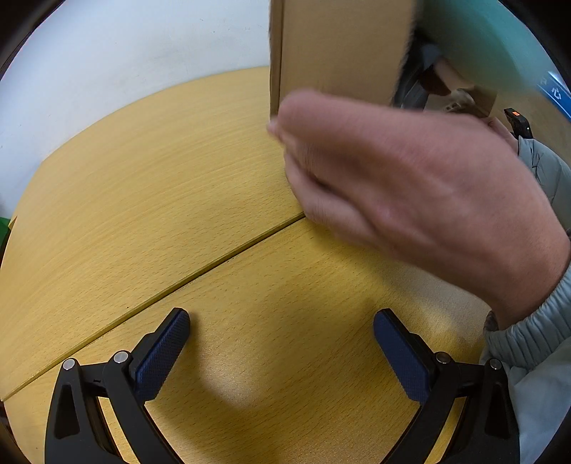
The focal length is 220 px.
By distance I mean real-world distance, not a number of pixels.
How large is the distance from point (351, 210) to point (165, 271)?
12.6 cm

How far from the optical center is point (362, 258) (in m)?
0.15

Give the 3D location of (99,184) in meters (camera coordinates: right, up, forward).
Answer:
(-0.244, 0.083, 0.210)

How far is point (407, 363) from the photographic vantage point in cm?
6.7

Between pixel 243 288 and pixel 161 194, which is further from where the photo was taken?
pixel 161 194

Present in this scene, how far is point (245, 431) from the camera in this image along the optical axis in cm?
8.2

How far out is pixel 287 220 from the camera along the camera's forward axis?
0.16m

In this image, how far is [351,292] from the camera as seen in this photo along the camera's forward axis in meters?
0.13

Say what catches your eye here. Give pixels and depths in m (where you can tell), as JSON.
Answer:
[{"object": "cardboard box", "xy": [339, 46]}, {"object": "wooden table", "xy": [143, 200], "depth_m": 0.183}, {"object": "teal plush", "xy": [475, 39]}]

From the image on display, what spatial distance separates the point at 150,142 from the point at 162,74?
1.799ft

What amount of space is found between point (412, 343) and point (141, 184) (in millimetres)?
264

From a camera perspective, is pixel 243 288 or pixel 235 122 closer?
pixel 243 288

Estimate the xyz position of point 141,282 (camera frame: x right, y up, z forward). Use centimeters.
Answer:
(-10.1, -2.6, 13.3)

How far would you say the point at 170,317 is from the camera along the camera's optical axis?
0.10 metres

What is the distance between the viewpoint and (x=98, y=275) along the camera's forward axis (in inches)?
5.29

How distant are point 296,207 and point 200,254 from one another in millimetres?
81

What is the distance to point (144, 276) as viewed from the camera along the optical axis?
136 mm

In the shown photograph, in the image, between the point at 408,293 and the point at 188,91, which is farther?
the point at 188,91
